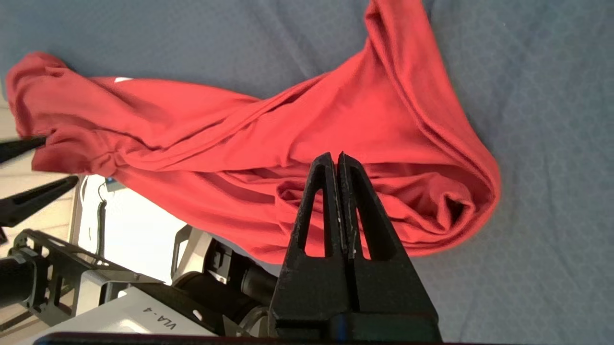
measured depth of point (534, 301) = 193 millimeters
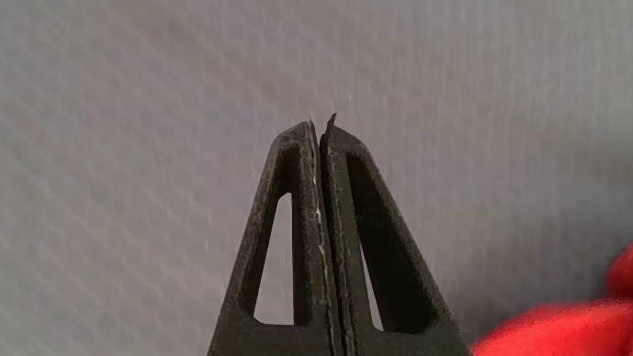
measured depth of point (412, 122) = 211 millimeters
